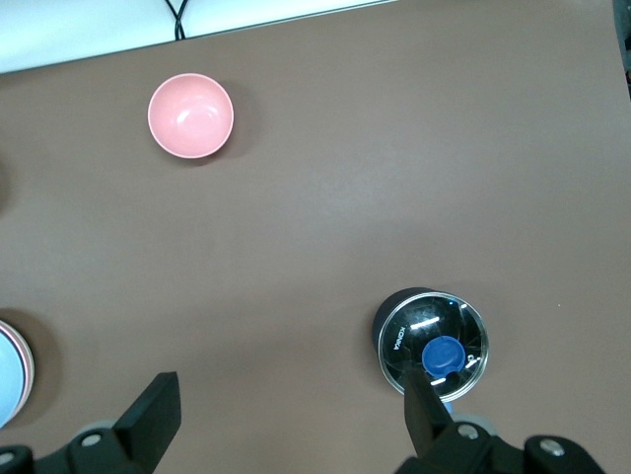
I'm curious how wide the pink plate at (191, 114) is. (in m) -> about 0.135 metres
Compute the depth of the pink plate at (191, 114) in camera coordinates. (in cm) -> about 64.8 centimetres
